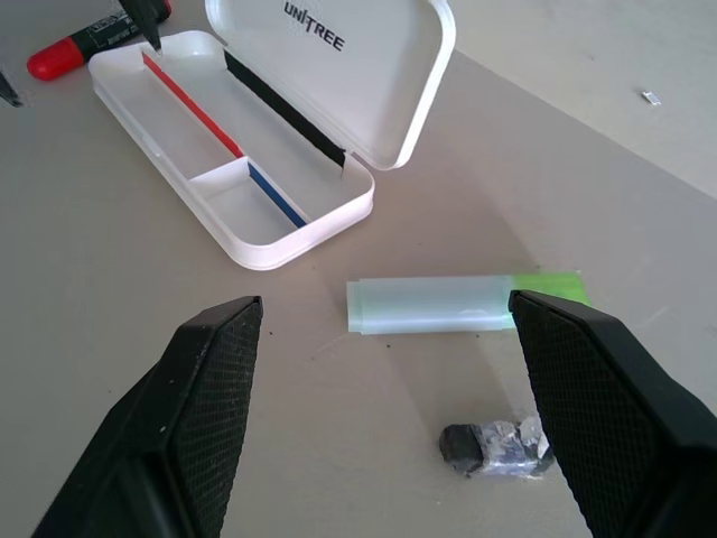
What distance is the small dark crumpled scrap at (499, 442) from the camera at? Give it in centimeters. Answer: ~15.7 centimeters
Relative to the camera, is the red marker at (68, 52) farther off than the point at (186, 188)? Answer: yep
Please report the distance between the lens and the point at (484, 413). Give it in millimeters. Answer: ~180 millimeters
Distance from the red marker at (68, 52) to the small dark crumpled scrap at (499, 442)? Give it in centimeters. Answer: ~33.6 centimeters
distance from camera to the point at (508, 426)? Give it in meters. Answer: ~0.161 meters
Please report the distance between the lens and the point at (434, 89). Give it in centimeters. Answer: ~19.1 centimeters
